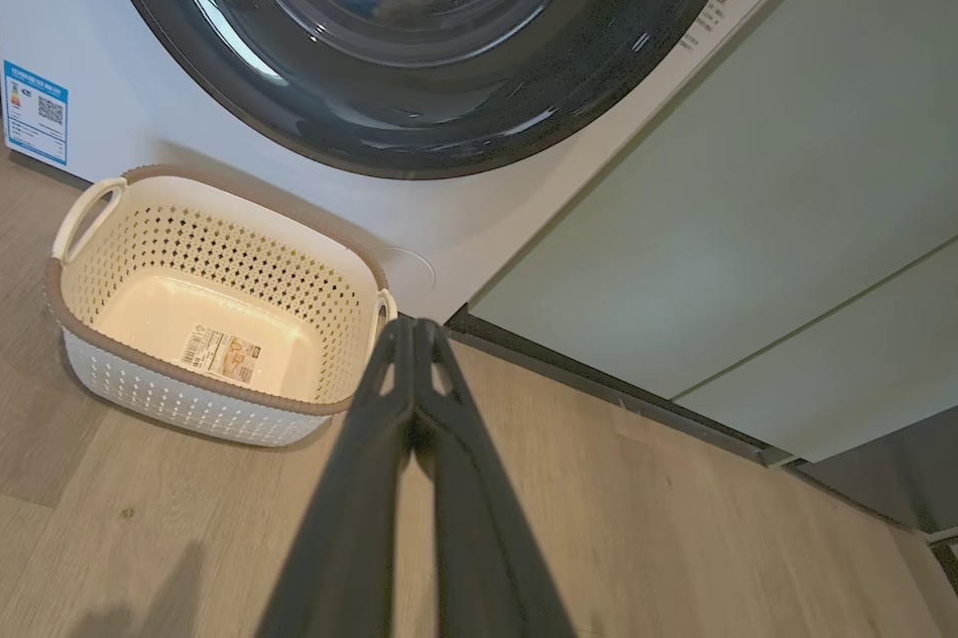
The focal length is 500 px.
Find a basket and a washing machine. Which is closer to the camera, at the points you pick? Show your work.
Basket: at (217, 303), depth ~ 59.3 cm
Washing machine: at (400, 67), depth ~ 44.6 cm
Depths: 44.6 < 59.3
Closer: washing machine
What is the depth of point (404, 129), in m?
0.459
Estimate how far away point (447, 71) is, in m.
0.439
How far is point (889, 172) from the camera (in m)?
0.492
